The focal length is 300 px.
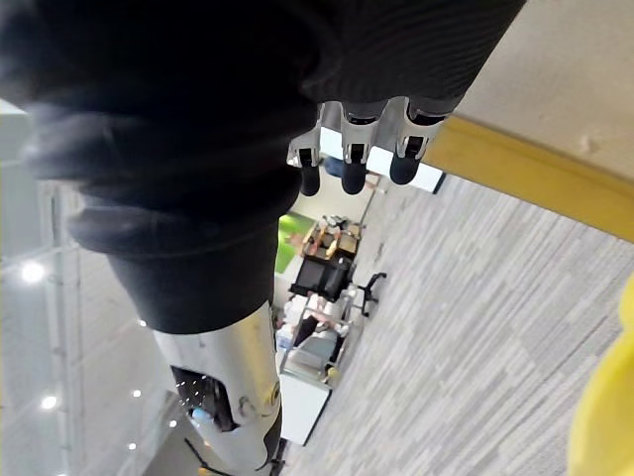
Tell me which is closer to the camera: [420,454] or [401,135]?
[401,135]

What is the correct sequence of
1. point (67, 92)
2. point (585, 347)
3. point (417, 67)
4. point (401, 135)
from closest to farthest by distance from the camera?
point (67, 92), point (417, 67), point (401, 135), point (585, 347)

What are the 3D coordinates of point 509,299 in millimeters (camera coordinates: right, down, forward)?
(730, 185, 1093)

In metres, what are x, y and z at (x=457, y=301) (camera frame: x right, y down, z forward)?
(0.717, 0.256, 1.456)

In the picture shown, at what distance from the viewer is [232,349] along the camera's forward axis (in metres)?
0.07

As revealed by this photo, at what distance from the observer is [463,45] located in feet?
0.20

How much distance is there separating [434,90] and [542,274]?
1.17 meters

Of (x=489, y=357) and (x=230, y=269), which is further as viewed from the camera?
(x=489, y=357)

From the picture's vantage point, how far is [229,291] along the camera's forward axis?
0.07 metres

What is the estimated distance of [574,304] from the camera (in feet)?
2.71

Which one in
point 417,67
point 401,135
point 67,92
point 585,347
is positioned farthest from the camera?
point 585,347

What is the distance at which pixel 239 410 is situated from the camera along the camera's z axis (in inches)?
3.26

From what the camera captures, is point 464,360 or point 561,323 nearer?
point 561,323

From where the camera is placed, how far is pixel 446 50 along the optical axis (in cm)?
6.1

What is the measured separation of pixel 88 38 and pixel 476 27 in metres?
0.06

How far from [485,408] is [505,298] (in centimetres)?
39.0

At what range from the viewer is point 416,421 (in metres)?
1.42

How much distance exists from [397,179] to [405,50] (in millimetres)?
103

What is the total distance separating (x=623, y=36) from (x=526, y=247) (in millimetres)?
1129

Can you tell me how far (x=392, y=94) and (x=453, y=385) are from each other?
1.44 m

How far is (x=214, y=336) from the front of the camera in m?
0.07

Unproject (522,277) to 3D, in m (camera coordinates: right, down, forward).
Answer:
(0.760, 0.100, 1.068)

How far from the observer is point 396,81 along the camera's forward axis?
0.07 m
